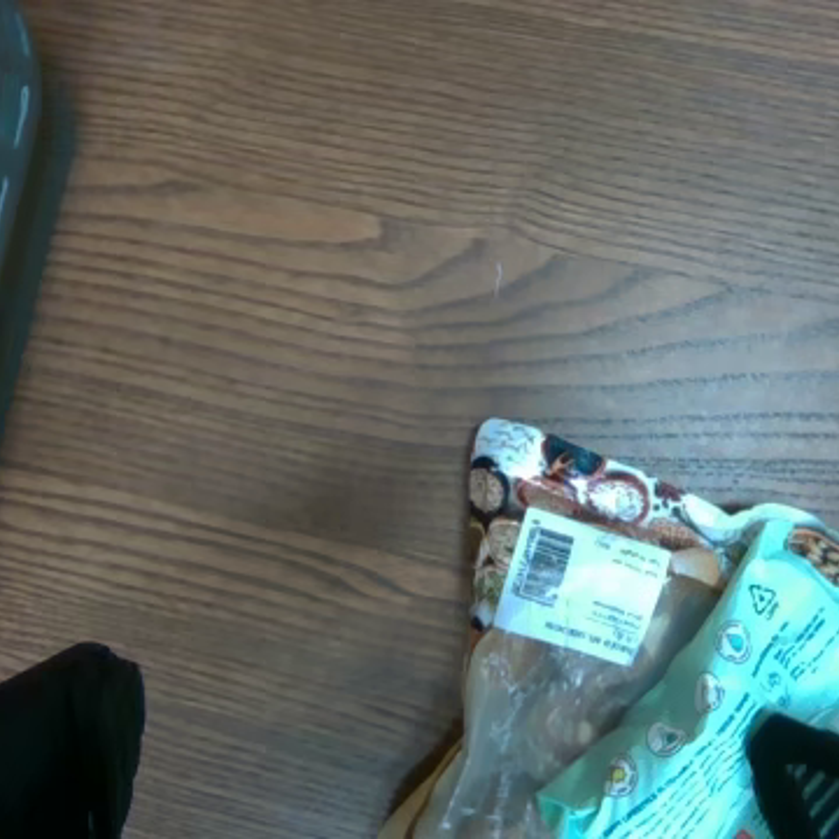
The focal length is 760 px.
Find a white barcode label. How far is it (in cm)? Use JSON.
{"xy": [586, 574], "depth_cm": 24.0}
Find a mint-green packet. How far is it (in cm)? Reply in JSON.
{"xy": [781, 656], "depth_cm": 23.0}
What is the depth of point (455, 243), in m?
0.283
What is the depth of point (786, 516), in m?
0.261
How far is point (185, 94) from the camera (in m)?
0.291
